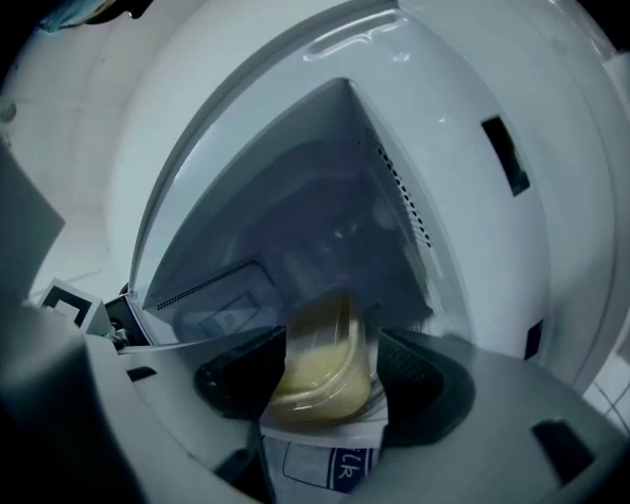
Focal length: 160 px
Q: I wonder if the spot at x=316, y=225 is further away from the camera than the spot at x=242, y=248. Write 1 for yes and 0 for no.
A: 1
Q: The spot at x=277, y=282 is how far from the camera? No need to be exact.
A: 38cm
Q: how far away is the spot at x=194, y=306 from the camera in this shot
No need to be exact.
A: 22cm
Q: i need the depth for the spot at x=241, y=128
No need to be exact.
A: 5cm
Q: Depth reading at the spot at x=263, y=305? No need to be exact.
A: 35cm
